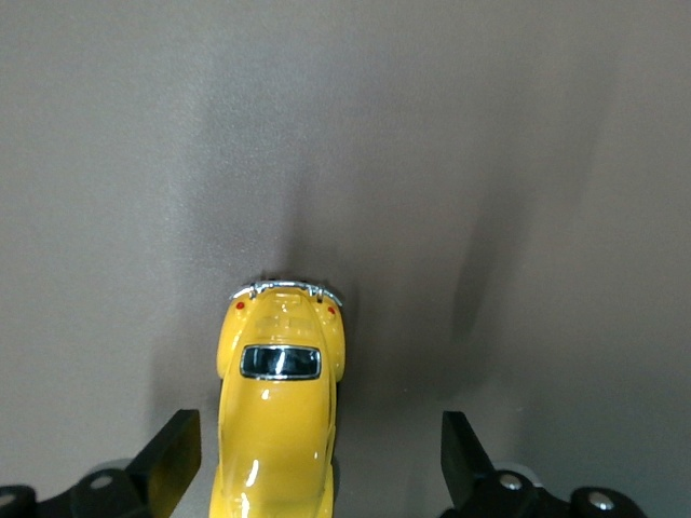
Query: How much left-right adjustment before the fingers are lined up with the yellow beetle car @ column 282, row 342? Measure in mm.
Result: left by 11 millimetres
Query: Find how much the yellow beetle car @ column 282, row 342 is above or below the end effector axis, per the wrist camera.
Options: down by 40 millimetres | up by 40 millimetres
Result: up by 40 millimetres
